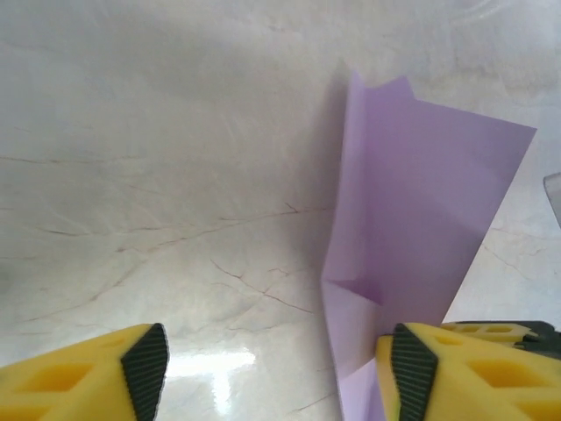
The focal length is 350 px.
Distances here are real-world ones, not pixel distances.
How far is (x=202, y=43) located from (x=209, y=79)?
0.013 meters

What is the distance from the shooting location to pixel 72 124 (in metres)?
0.111

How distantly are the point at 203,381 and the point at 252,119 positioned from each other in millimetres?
111

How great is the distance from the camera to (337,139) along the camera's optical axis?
0.170 metres

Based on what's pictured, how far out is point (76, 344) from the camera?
0.077 metres

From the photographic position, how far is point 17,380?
64 millimetres

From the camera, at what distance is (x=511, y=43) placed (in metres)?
0.251

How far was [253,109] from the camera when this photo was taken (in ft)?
0.476

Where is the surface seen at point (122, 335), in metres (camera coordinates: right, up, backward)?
(-0.037, -0.030, -0.082)

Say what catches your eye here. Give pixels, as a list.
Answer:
- paper (421, 193)

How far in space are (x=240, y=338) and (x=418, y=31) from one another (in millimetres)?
193

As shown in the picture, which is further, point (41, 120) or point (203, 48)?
point (203, 48)

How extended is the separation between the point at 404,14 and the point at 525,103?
15.2cm

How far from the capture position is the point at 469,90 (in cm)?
22.8

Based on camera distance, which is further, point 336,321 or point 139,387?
point 336,321

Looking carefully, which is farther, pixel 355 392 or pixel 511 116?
pixel 511 116

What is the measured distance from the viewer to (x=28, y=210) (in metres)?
0.107

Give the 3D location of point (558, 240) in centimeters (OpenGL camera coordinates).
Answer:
(27.0, -2.8, -32.5)
